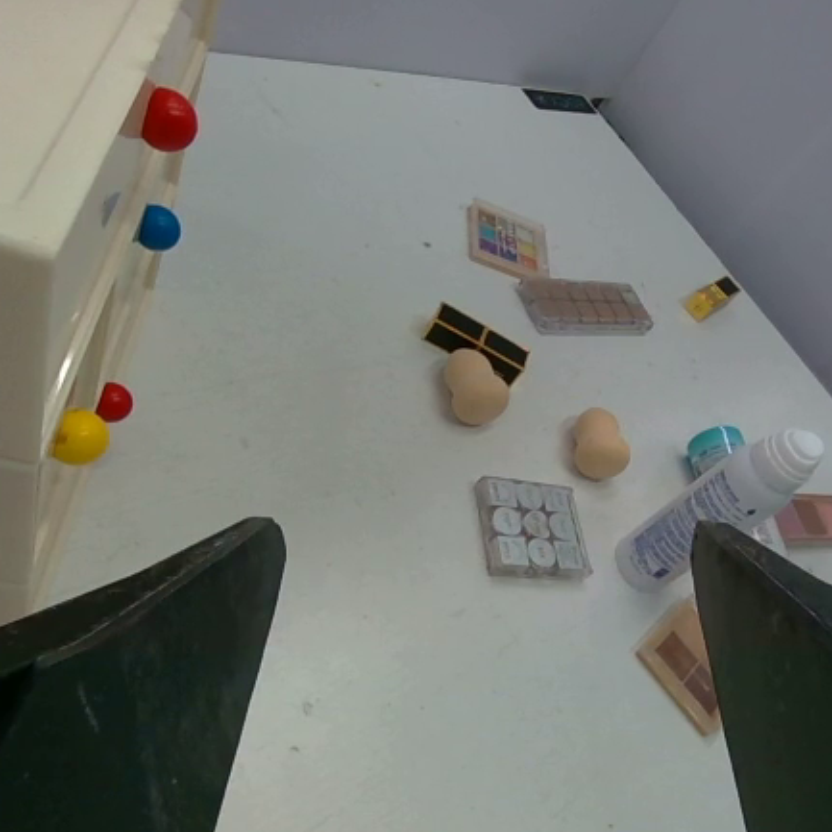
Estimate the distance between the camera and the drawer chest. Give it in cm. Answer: 16.4 centimetres
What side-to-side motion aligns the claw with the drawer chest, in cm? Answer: left: 9.6 centimetres
